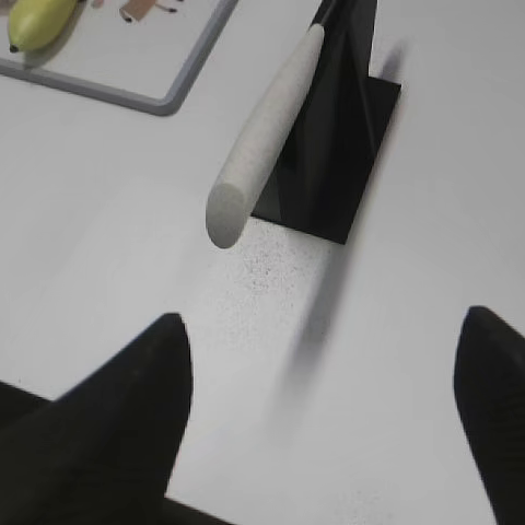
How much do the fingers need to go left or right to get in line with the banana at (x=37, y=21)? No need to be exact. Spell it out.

left: two hundred twenty-two millimetres

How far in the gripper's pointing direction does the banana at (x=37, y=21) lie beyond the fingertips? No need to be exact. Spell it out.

three hundred sixty-nine millimetres

